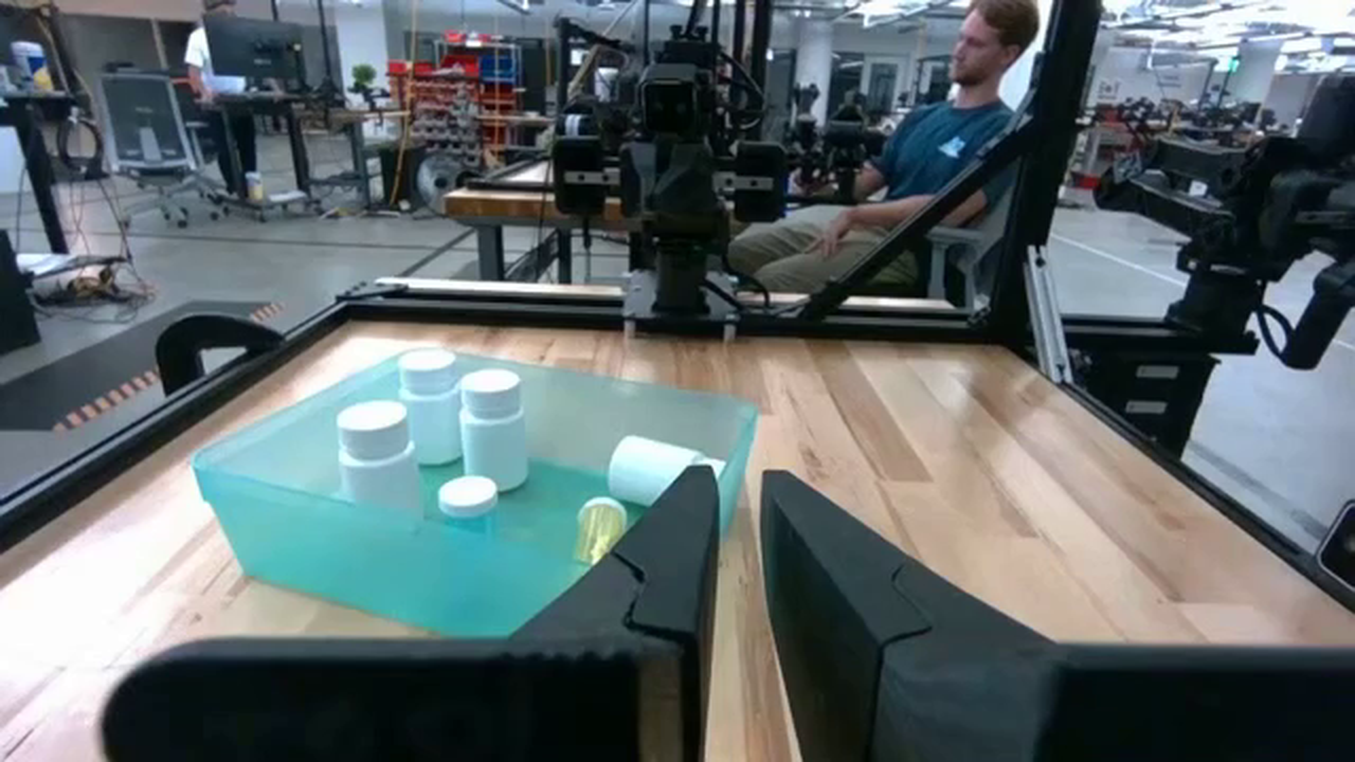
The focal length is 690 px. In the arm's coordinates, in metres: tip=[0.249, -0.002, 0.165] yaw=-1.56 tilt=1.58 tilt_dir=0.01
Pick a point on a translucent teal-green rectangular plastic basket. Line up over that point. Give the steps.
Translucent teal-green rectangular plastic basket: pixel (458, 581)
Spot straight below the gripper: below the picture
Offset right in the picture ≈ -0.110 m
Offset up in the picture ≈ 0.170 m
Picture right, in the arm's axes = (cos(yaw), sin(yaw)) = (cos(-1.56), sin(-1.56)) = (0.011, -1.000)
Picture up, in the arm's axes = (-sin(yaw), cos(yaw)) = (1.000, 0.011)
Move = offset right × picture right + offset up × picture up = -0.110 × (0.011, -1.000) + 0.170 × (1.000, 0.011) = (0.169, 0.112) m
Target = tip + move = (0.249, -0.002) + (0.169, 0.112) = (0.418, 0.110) m
Length of the move = √(0.169² + 0.112²) = 0.203 m
Lined up before the move (within 0.02 m)? 0.203 ≥ 0.02, so no
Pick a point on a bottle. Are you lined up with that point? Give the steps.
Bottle: pixel (492, 388)
Spot straight below the gripper: below the picture
Offset right in the picture ≈ -0.127 m
Offset up in the picture ≈ 0.307 m
Picture right, in the arm's axes = (cos(yaw), sin(yaw)) = (cos(-1.56), sin(-1.56)) = (0.011, -1.000)
Picture up, in the arm's axes = (-sin(yaw), cos(yaw)) = (1.000, 0.011)
Move = offset right × picture right + offset up × picture up = -0.127 × (0.011, -1.000) + 0.307 × (1.000, 0.011) = (0.306, 0.130) m
Target = tip + move = (0.249, -0.002) + (0.306, 0.130) = (0.555, 0.128) m
Length of the move = √(0.306² + 0.130²) = 0.332 m
Lined up (within 0.02 m)? 0.332 ≥ 0.02, so no
